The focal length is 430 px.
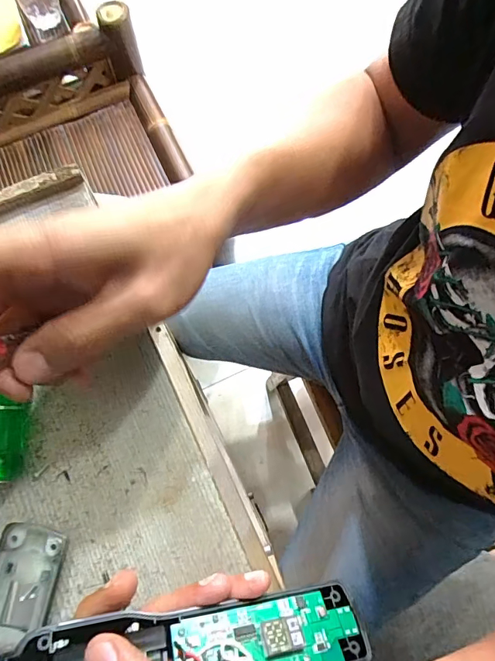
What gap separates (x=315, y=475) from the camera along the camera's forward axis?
3.076 ft

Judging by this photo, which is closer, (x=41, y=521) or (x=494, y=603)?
(x=41, y=521)

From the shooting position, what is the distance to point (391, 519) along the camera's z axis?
1.664 feet

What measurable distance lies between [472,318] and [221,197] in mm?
182

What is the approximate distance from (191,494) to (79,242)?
14.7 centimetres

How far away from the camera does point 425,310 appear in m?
0.331

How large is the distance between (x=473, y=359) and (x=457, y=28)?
0.693ft

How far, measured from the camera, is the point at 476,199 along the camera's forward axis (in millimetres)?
264

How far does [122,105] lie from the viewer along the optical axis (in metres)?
0.946

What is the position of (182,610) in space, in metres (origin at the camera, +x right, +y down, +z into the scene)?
(-0.029, 0.126, 0.189)

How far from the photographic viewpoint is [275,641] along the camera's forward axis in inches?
7.28

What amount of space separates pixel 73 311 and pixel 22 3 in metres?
0.987

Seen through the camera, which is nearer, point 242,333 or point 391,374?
point 391,374

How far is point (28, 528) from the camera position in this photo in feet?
0.729

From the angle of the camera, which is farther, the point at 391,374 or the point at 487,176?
the point at 391,374

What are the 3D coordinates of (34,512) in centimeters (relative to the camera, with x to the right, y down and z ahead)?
(-11.9, 10.1, 23.4)

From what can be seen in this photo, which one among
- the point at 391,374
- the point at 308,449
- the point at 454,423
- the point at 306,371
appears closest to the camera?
the point at 454,423

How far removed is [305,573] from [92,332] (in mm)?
493

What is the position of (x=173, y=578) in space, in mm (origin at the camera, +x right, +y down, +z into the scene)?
(-40, 133, 227)

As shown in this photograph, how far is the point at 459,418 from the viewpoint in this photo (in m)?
0.309

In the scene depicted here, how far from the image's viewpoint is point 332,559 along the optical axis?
0.540 meters

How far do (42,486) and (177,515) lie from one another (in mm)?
78

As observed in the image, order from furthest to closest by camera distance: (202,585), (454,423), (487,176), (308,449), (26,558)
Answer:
(308,449), (454,423), (487,176), (26,558), (202,585)
